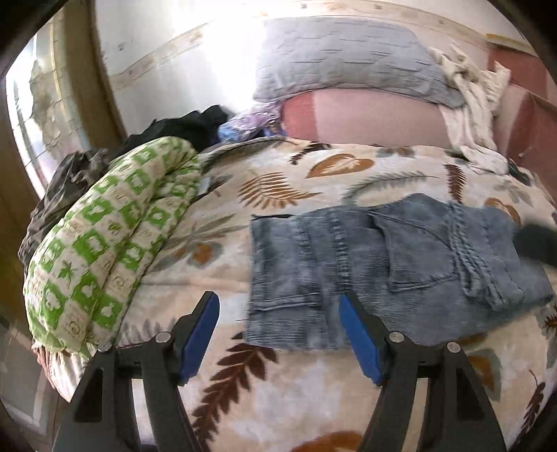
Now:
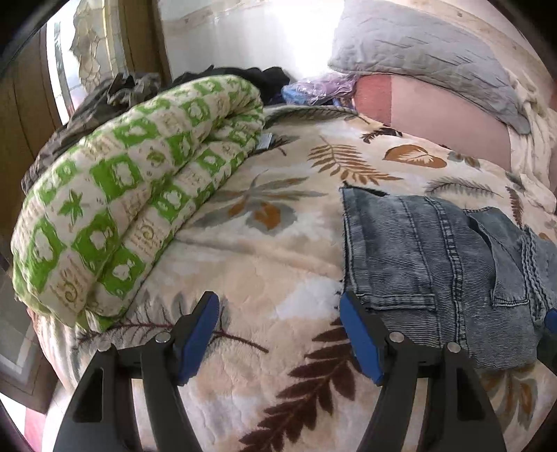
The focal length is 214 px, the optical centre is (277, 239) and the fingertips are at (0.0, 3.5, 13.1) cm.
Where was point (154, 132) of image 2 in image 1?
[109, 207]
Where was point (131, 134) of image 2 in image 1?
[94, 212]
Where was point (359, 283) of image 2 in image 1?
[254, 294]
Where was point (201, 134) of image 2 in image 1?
[145, 199]
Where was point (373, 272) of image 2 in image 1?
[268, 283]
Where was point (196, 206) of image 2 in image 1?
[152, 255]
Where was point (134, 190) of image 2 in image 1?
[104, 254]
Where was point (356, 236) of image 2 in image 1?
[258, 258]
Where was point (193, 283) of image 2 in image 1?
[154, 312]
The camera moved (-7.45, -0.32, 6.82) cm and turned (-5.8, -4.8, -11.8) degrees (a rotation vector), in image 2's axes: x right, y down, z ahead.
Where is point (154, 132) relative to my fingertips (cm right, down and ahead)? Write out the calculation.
Same point in image 1: (109, 207)
Lens distortion: too large to triangulate
Estimated depth ≈ 17.5 cm
Right of the camera ≈ -12.8 cm
Down from the camera ≈ -11.2 cm
Offset = (right, down, depth) − fingertips = (-12.8, -11.2, 17.5) − (0.0, 3.5, 13.1) = (-12.8, -14.7, 4.4) cm
Would closing now pinch that exact spot? no
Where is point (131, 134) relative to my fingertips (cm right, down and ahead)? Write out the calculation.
Same point in image 1: (94, 212)
Lens distortion: too large to triangulate
Estimated depth ≈ 15.4 cm
Right of the camera ≈ -14.3 cm
Down from the camera ≈ -10.3 cm
Offset = (right, down, depth) − fingertips = (-14.3, -10.3, 15.4) − (0.0, 3.5, 13.1) = (-14.3, -13.8, 2.3) cm
Would closing now pinch that exact spot? no
